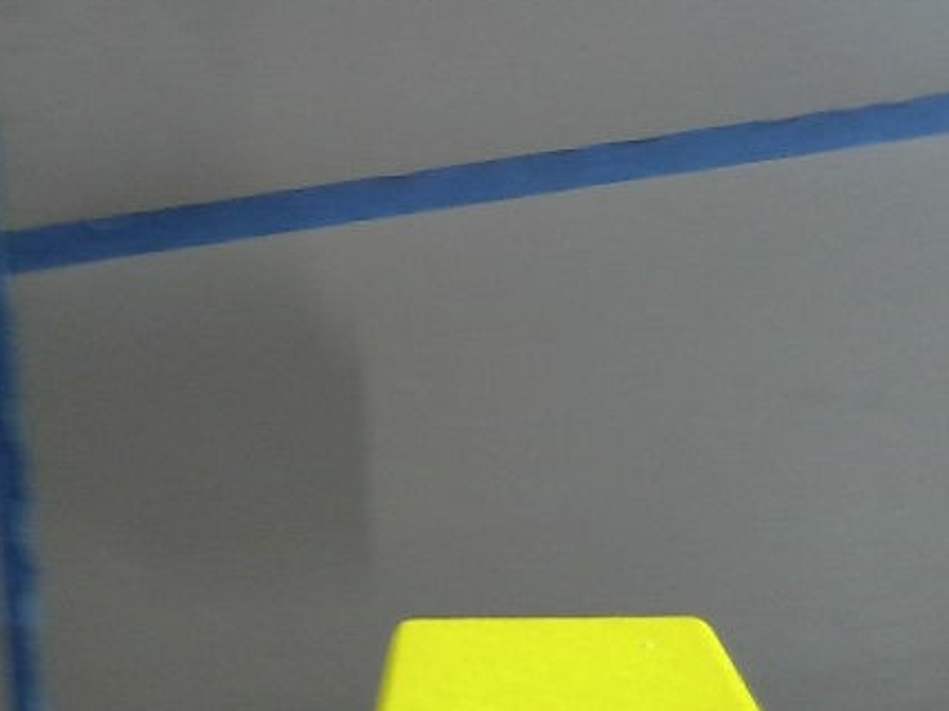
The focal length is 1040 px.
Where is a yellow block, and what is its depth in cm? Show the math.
Location: (468, 683)
Edges: (382, 684), (745, 684)
Apparent size = 745 - 382 = 363 px
Actual size ≈ 4.8 cm
Depth = focal length · actual size / apparent size = 1040 · 4.8 / 363 = 13.8 cm
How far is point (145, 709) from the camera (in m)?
0.227
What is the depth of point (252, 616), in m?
0.230
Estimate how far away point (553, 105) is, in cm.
23.9
